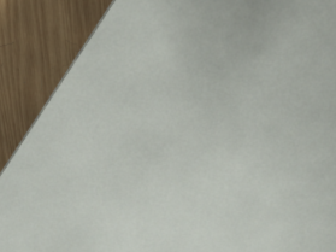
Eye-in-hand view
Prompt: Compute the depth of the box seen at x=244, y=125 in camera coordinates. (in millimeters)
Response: 163mm

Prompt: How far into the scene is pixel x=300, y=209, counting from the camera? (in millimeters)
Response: 175mm

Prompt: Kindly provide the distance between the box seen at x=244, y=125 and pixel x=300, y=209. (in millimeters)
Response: 40mm

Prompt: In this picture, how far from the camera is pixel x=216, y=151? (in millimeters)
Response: 165mm

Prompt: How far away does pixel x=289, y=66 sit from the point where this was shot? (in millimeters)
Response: 159mm

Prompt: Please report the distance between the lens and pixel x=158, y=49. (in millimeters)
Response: 153mm

